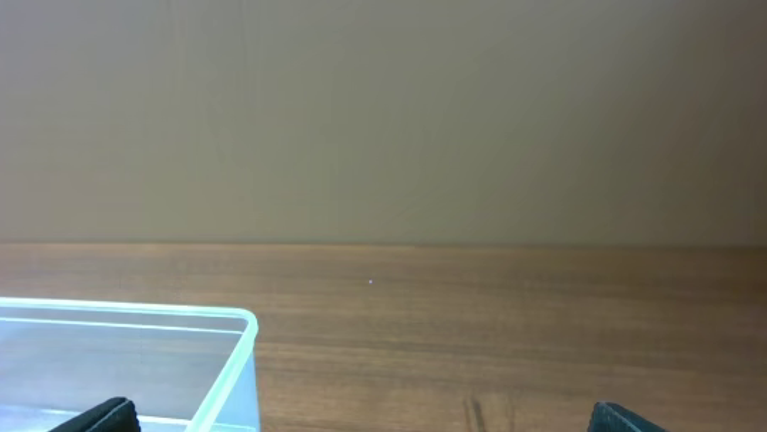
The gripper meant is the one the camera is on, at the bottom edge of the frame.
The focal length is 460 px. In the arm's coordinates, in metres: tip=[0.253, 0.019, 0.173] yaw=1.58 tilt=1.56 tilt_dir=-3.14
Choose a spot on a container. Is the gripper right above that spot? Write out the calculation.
Container: pixel (23, 360)
Where the gripper would land: below the image
Offset right in the image ≈ -0.279 m
Offset up in the image ≈ 0.222 m
Image right, in the arm's axes = (cos(yaw), sin(yaw)) = (cos(1.58), sin(1.58)) = (-0.009, 1.000)
Image up, in the arm's axes = (-sin(yaw), cos(yaw)) = (-1.000, -0.009)
Move = offset right * image right + offset up * image up = -0.279 * (-0.009, 1.000) + 0.222 * (-1.000, -0.009) = (-0.219, -0.281) m
New position = tip + move = (0.253, 0.019) + (-0.219, -0.281) = (0.034, -0.262) m
Length of the move = sqrt((-0.219)^2 + (-0.281)^2) = 0.356 m
Lined up (within 0.02 m)? 0.356 >= 0.02, so no
